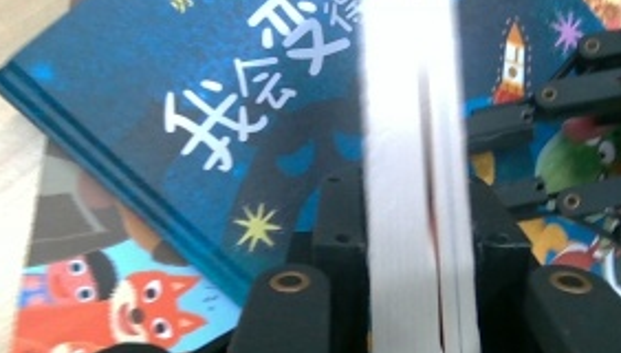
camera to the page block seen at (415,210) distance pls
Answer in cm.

8.1 cm.

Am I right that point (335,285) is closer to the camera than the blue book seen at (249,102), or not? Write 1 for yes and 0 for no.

1

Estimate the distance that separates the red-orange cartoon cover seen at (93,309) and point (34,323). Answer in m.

0.019 m.

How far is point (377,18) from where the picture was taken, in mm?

94 mm.

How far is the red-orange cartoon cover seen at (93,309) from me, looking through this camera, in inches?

6.8 in.

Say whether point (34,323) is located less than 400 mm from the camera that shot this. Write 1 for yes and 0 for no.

1

